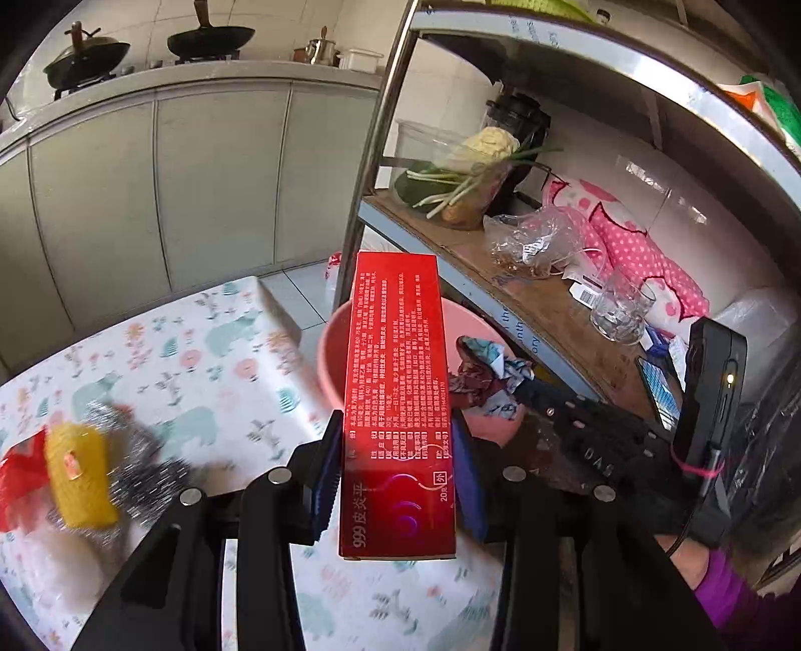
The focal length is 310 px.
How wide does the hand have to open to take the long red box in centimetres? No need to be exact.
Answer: ~4 cm.
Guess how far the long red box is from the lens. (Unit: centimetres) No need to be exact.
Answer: ~9 cm.
